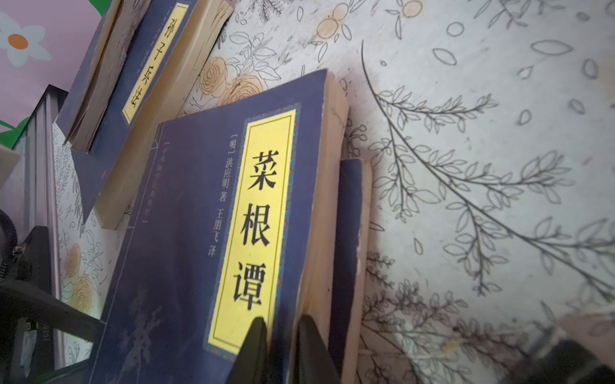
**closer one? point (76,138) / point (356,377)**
Point (356,377).

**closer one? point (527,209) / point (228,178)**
Point (527,209).

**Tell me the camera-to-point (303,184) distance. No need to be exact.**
10 centimetres.

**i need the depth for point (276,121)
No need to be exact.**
12 centimetres.

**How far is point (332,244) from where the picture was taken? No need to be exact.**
11 centimetres.

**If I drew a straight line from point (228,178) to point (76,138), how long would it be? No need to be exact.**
20 centimetres.

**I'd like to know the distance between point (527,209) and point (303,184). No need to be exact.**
7 centimetres.

